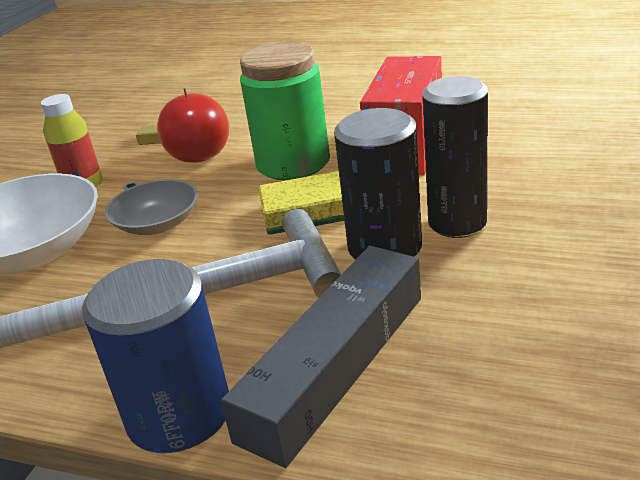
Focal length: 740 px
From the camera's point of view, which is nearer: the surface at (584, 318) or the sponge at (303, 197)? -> The surface at (584, 318).
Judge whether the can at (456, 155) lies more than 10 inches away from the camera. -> Yep.
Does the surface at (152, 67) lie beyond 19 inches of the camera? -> Yep.
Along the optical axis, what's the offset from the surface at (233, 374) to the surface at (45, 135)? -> 9.7 inches.
